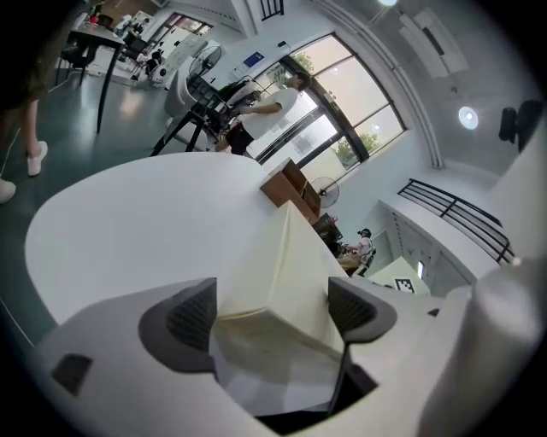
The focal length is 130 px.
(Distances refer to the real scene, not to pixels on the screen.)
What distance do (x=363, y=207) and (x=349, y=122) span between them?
2309 mm

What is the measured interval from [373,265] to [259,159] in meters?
5.515

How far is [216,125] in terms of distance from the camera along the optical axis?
1.932 m

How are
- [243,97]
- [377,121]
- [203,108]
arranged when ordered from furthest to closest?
[377,121], [243,97], [203,108]

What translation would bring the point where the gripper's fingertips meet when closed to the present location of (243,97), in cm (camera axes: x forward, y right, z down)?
(152.1, -50.5, -199.0)

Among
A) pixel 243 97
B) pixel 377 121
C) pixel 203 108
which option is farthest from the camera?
pixel 377 121

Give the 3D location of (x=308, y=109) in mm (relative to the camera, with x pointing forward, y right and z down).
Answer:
(2558, 842, -2600)

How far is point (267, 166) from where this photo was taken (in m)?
3.251

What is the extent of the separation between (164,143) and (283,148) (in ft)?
9.378

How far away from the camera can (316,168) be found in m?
3.173

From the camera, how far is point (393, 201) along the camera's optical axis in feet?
8.647

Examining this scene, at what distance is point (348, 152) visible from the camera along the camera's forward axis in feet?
9.561

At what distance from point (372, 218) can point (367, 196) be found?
739 mm

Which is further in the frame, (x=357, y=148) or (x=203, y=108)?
(x=357, y=148)

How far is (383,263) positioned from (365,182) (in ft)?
11.742

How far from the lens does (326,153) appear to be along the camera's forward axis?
2987 mm

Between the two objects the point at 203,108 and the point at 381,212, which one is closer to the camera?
the point at 203,108

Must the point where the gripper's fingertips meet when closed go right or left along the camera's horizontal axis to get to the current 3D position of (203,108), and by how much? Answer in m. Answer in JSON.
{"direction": "left", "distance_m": 0.626}

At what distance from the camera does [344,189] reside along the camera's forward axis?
3.062 metres

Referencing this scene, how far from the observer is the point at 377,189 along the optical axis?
9.608 feet

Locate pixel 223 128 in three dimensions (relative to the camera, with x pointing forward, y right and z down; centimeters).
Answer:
(194.1, -88.9, -155.5)

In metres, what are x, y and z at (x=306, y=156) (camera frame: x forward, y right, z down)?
(3.054, 0.835, -1.511)

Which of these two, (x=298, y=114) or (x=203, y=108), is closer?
(x=203, y=108)

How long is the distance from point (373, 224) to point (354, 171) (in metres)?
1.797

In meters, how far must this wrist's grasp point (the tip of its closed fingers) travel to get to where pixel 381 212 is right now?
4.429

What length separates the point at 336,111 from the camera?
2438mm
